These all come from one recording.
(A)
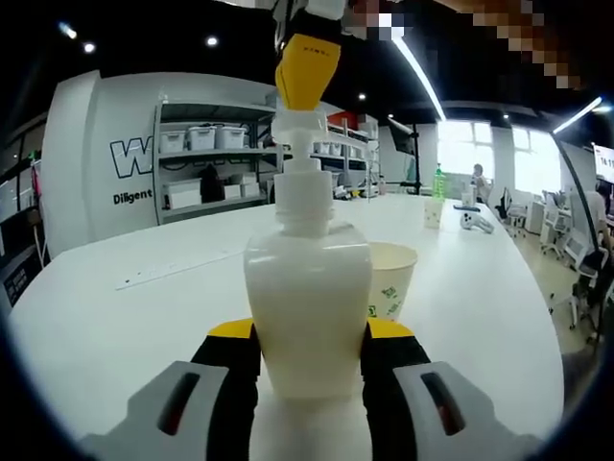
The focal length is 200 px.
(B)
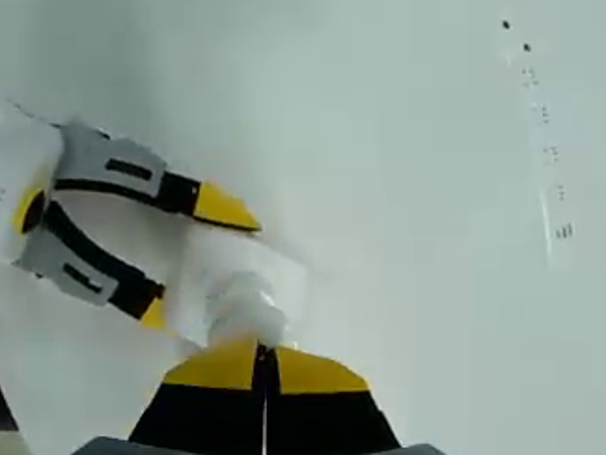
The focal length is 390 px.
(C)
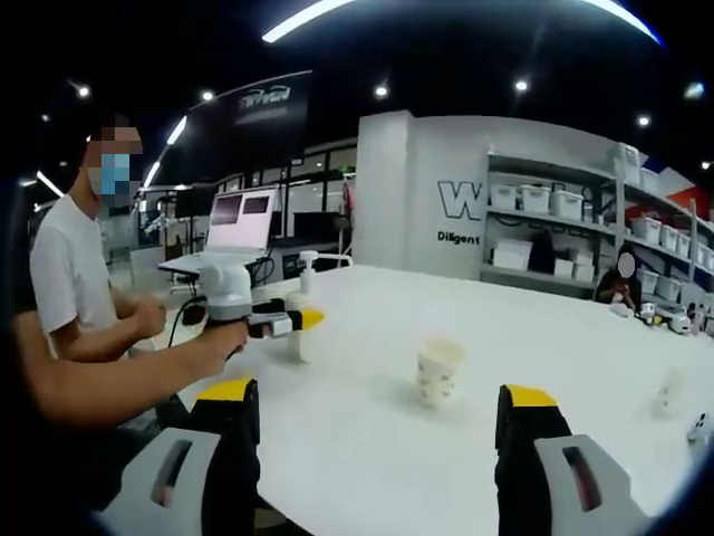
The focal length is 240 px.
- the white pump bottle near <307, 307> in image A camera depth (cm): 8.4
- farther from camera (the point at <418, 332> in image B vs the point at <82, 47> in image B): point at <418, 332> in image B
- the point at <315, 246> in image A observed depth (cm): 8.7
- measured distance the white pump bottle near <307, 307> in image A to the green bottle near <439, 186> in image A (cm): 139.0
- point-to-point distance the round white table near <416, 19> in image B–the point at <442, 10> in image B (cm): 3.6
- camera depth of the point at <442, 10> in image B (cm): 32.9
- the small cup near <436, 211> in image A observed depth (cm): 55.0
